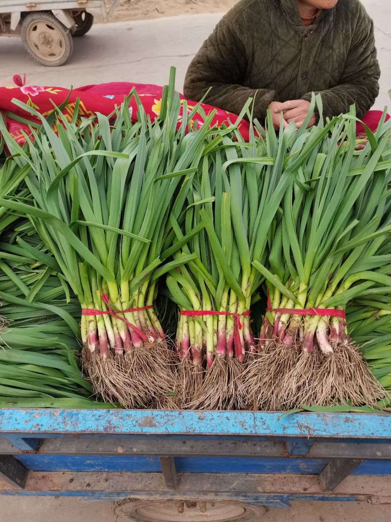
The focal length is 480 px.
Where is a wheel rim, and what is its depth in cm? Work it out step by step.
Position in the image: (46, 40)
Opposite edges: (31, 22), (60, 59)
Size in pixels = √((60 − 31)² + (59 − 22)²) = 47 px
Physical size ≈ 35.0 cm
Depth = focal length × physical size / size in pixels = 480 × 35.0 / 47 = 357.4 cm
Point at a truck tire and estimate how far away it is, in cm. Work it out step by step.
Position in the image: (46, 38)
Opposite edges: (26, 15), (65, 61)
Size in pixels = √((65 − 26)² + (61 − 15)²) = 60 px
Physical size ≈ 44.7 cm
Depth = focal length × physical size / size in pixels = 480 × 44.7 / 60 = 357.6 cm
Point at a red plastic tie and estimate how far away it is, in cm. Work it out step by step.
Position in the image: (307, 311)
Opposite edges: (267, 308), (345, 315)
Size in pixels = √((345 − 267)² + (315 − 308)²) = 78 px
Physical size ≈ 16.3 cm
Depth = focal length × physical size / size in pixels = 480 × 16.3 / 78 = 100.3 cm
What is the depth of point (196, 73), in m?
1.577
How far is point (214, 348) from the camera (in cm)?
101.3
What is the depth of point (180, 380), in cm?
101.4
